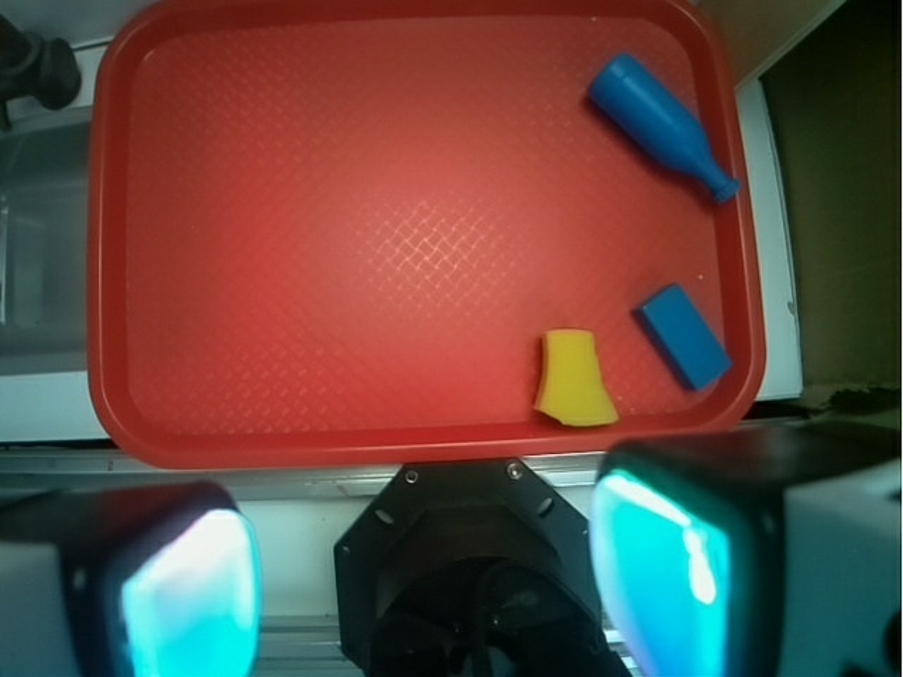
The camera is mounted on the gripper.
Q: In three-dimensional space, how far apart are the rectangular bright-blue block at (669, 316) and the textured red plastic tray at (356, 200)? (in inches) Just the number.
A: 8.2
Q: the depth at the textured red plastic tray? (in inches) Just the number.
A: 11.6
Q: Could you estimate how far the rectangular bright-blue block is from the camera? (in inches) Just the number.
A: 11.1
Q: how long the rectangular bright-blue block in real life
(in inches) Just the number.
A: 2.4
